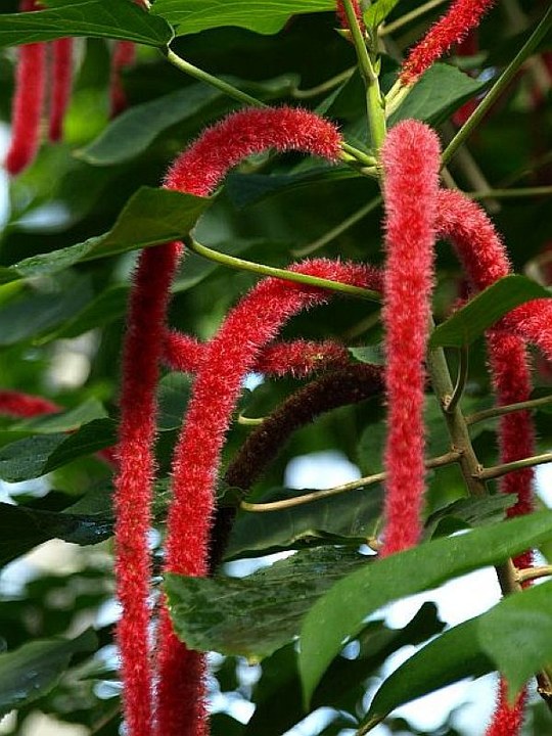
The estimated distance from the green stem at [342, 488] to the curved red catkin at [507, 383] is 10.8cm.
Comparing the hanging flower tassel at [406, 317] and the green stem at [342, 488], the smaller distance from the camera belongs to the hanging flower tassel.
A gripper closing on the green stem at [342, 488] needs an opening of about 0.4cm.
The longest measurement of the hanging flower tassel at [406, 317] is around 19.5cm.
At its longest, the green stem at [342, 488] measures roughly 12.0cm.
